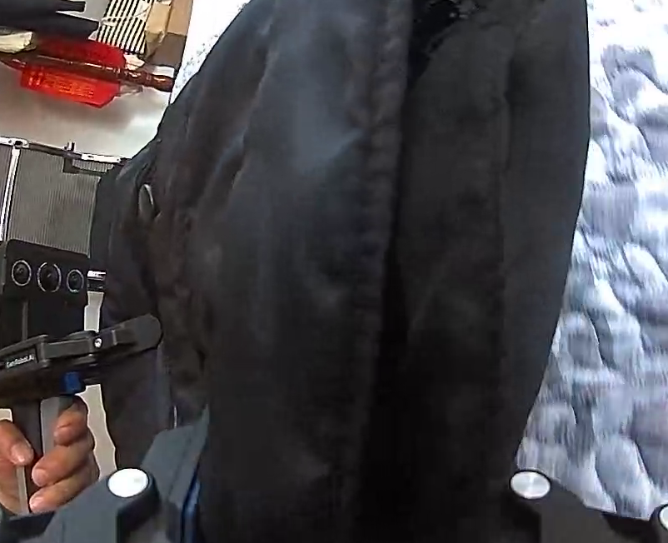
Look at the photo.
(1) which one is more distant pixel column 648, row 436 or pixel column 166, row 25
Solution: pixel column 166, row 25
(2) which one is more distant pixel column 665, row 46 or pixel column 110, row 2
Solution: pixel column 110, row 2
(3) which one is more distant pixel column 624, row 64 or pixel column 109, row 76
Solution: pixel column 109, row 76
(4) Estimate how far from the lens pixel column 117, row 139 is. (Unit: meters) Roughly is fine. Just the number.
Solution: 2.2
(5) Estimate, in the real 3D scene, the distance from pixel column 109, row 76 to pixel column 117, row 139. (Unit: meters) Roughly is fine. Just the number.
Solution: 0.3
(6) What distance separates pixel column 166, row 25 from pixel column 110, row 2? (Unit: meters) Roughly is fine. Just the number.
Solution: 0.3
